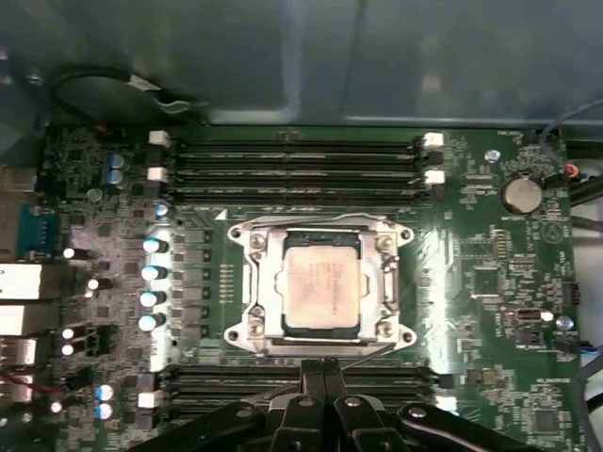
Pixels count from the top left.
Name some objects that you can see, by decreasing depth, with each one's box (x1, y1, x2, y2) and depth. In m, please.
black cable: [571, 216, 603, 233]; 0.223 m
black memory slot: [182, 138, 422, 155]; 0.209 m
black memory slot: [174, 173, 418, 190]; 0.209 m
black memory slot: [172, 189, 426, 206]; 0.208 m
green computer motherboard: [39, 126, 584, 452]; 0.207 m
black cable: [539, 98, 603, 167]; 0.201 m
silver CPU processor: [224, 213, 416, 357]; 0.198 m
black cable: [46, 65, 200, 124]; 0.192 m
red wire: [0, 373, 62, 393]; 0.179 m

